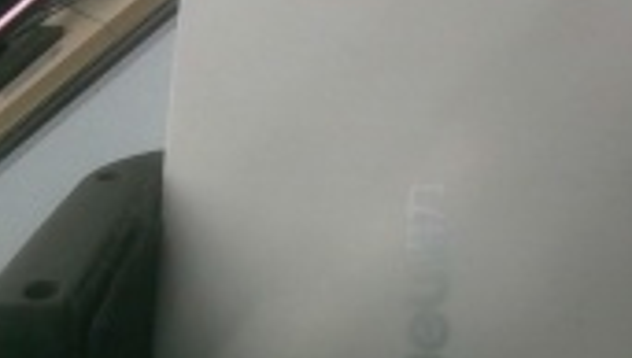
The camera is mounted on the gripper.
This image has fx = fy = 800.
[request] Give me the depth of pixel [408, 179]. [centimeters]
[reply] 9.0
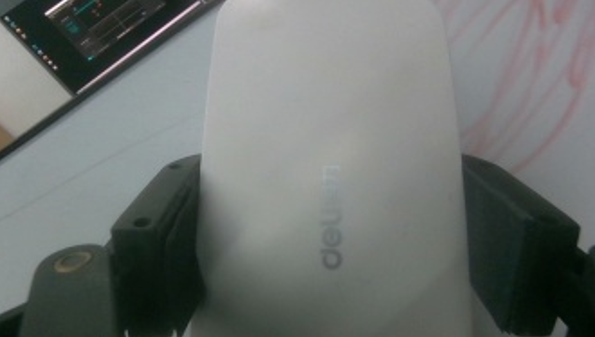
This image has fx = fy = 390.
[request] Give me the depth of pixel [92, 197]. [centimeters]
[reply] 11.8
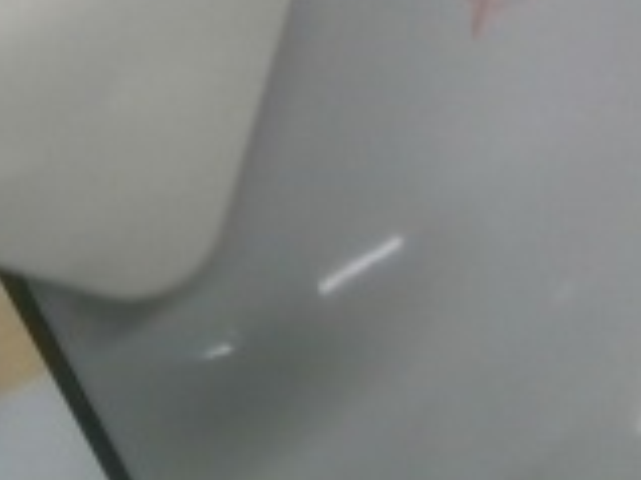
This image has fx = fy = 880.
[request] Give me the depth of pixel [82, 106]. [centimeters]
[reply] 14.6
